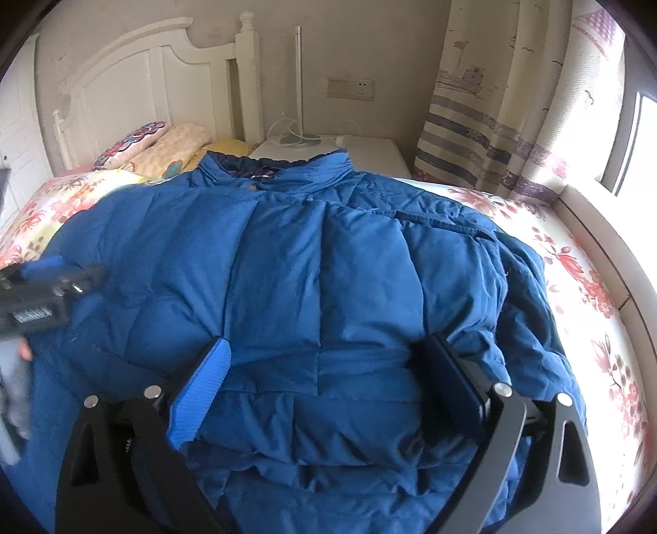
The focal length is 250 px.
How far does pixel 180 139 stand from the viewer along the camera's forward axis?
0.768m

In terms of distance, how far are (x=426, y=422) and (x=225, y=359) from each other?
0.092 metres

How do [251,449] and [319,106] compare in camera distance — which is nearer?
[251,449]

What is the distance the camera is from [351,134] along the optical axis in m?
0.933

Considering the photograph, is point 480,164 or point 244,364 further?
point 480,164

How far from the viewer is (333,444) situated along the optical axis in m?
0.084

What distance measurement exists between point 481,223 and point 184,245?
249 millimetres

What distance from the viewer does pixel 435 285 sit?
0.121 m

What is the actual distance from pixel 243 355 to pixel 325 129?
1.025 m

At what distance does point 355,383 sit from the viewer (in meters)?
0.100

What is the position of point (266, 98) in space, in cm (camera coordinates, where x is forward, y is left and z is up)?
(83.1, 25.2, 70.0)

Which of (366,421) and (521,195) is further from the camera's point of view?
(521,195)

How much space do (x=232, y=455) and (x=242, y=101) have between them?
108.9 cm

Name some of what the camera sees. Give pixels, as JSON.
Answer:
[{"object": "floral bed", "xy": [583, 287]}]

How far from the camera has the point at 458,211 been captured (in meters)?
0.223

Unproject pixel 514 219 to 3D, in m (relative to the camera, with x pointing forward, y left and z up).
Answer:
(0.279, -0.259, 0.072)

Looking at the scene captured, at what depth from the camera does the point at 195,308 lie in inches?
4.52

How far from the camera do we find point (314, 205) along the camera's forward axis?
0.152 metres
